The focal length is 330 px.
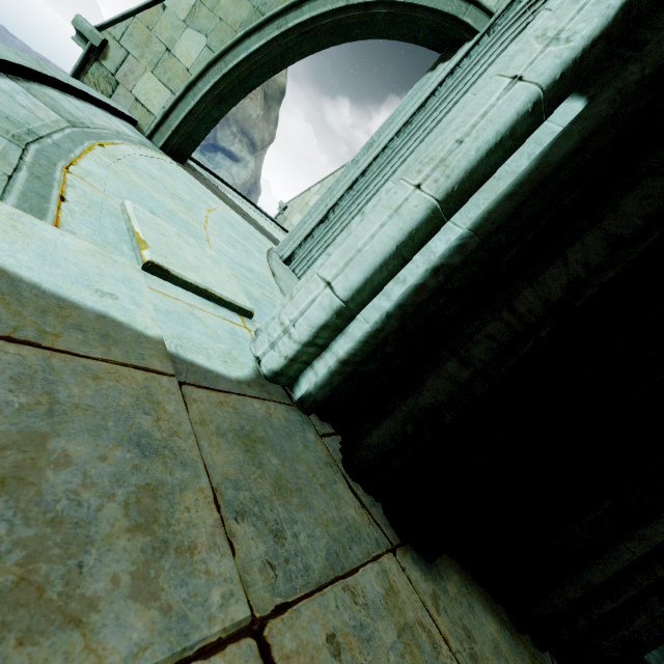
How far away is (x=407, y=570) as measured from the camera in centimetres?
138

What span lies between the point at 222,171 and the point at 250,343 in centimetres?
4722

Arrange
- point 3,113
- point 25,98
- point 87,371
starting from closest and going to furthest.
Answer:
point 87,371
point 3,113
point 25,98

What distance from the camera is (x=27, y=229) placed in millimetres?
1261

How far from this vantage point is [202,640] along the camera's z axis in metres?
0.68

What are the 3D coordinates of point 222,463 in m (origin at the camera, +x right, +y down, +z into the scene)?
(-0.37, 0.44, 1.11)

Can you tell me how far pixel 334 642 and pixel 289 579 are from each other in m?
0.19

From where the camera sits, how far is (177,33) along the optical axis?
4.80m

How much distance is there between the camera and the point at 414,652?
1.06m

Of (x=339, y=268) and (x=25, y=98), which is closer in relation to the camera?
(x=339, y=268)

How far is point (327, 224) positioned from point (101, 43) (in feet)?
13.4

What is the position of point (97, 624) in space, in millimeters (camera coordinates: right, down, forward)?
(-410, 509, 579)

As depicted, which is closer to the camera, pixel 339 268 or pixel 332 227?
pixel 339 268

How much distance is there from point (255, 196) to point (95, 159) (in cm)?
5088

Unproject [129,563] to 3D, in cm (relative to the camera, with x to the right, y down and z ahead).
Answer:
(-42, 48, 68)

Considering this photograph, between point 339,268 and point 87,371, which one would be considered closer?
point 87,371

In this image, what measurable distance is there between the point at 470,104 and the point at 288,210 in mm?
10730

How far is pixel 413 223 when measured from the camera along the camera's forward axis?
5.31 feet

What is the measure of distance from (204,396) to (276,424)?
1.23ft

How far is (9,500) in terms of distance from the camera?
2.03 ft

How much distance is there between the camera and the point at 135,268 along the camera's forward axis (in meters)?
1.65

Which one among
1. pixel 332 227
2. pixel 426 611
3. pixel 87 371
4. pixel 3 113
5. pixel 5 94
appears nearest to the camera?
pixel 87 371

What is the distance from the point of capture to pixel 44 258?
120 cm
